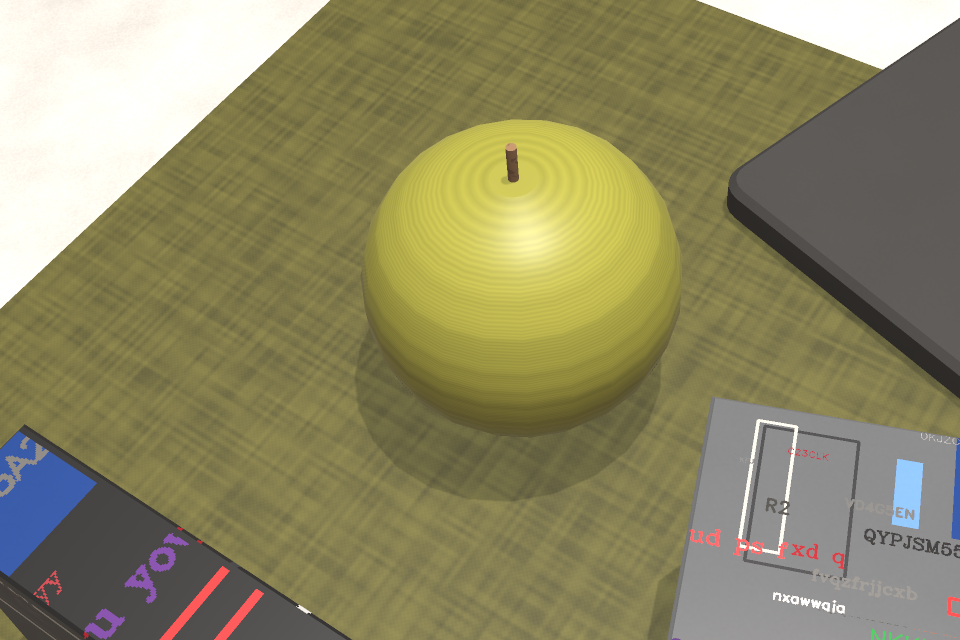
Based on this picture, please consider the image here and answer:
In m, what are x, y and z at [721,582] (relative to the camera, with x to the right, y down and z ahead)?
(0.044, 0.047, 0.242)

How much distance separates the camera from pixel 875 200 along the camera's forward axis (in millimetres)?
368

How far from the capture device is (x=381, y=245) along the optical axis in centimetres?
31.1

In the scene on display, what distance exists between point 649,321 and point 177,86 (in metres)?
0.205

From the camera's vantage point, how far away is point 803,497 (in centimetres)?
25.1

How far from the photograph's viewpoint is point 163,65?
0.444m

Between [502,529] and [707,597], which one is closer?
[707,597]

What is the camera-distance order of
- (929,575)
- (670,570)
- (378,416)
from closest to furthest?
1. (929,575)
2. (670,570)
3. (378,416)

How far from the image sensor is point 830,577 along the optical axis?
241mm

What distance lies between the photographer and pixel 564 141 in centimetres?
31.1

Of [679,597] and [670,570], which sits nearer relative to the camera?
[679,597]

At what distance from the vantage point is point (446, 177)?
1.004 ft

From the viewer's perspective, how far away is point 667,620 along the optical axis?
1.027 feet

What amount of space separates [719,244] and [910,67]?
0.083 metres

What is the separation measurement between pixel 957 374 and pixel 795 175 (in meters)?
0.074

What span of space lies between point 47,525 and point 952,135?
0.873 ft

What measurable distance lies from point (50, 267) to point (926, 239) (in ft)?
0.813

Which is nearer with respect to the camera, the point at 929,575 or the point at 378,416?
the point at 929,575

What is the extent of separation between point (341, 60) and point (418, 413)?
0.140 m

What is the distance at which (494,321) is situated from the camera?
294 millimetres

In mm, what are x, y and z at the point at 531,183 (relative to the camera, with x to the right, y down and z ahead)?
(12, -31, 300)

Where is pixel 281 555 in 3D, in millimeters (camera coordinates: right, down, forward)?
(-49, 58, 331)

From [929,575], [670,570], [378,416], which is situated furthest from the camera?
[378,416]
